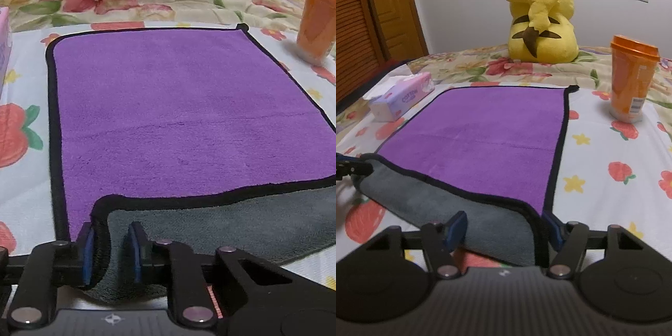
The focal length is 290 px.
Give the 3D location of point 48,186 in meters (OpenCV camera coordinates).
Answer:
(-0.082, 0.013, 0.189)

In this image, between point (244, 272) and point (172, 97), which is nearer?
point (244, 272)

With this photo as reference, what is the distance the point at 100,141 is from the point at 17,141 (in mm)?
69

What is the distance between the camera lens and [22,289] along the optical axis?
0.065m

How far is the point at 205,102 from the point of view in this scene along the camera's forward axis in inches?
10.80

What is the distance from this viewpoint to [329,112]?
31.7 centimetres

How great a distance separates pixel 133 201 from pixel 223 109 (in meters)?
0.138

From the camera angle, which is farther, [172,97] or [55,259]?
[172,97]

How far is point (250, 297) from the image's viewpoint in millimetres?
69

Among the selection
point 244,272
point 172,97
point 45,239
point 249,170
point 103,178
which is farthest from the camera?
point 172,97

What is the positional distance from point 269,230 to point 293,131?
0.133 metres

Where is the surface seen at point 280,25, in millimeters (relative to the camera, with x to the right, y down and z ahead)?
(248, -288, 521)

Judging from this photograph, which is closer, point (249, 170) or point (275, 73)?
point (249, 170)

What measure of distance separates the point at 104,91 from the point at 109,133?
5.7 cm

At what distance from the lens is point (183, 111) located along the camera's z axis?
0.850 ft

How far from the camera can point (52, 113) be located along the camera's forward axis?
23.3 cm

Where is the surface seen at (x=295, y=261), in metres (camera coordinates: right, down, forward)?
(0.093, 0.065, 0.186)

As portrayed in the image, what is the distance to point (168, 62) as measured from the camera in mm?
312

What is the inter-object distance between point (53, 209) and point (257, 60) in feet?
1.024

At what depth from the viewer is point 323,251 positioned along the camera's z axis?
0.636 ft

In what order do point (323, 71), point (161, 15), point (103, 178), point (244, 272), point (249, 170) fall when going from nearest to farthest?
1. point (244, 272)
2. point (103, 178)
3. point (249, 170)
4. point (323, 71)
5. point (161, 15)

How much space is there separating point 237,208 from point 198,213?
28 mm

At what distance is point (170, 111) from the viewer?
10.06 inches
